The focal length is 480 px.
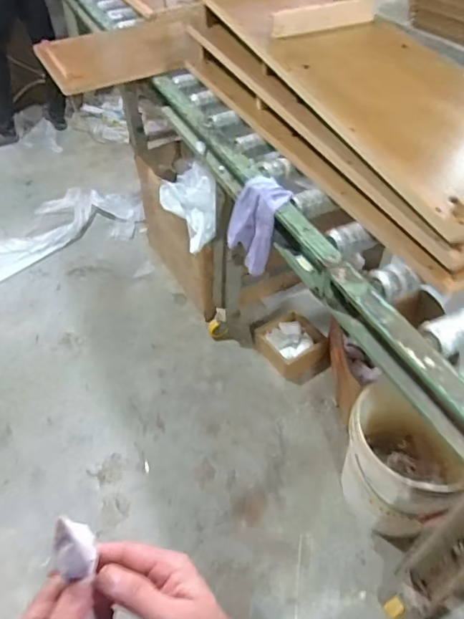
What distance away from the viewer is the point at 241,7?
1319 mm

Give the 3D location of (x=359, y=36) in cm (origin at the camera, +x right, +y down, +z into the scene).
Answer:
(32.2, -69.3, 122.9)

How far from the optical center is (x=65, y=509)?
136.7 centimetres

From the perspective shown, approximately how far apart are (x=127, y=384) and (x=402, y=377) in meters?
1.054

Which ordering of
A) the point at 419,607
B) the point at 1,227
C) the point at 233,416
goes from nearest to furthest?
the point at 419,607
the point at 233,416
the point at 1,227

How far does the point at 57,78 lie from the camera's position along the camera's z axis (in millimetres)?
1513

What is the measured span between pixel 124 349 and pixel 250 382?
49.3 centimetres

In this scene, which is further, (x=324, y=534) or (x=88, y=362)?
(x=88, y=362)

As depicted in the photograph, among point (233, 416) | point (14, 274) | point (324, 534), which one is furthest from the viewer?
point (14, 274)

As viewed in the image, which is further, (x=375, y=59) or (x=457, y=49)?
(x=457, y=49)

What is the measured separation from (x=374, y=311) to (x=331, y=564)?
775mm

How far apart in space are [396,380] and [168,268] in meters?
1.258

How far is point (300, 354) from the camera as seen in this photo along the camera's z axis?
1.647m

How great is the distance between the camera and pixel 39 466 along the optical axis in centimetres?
145.9

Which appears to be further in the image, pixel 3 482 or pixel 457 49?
pixel 457 49

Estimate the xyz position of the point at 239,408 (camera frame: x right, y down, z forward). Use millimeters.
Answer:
(24, 320, 1573)

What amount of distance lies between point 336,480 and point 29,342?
118.2 centimetres

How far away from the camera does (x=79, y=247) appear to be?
7.030ft

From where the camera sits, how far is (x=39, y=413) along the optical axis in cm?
159.7

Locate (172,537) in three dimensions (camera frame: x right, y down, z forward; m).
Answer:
(-0.163, 0.621, 1.320)

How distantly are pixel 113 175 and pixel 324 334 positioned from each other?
160.9 cm

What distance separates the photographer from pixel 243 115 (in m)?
1.368

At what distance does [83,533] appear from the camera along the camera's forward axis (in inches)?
12.86
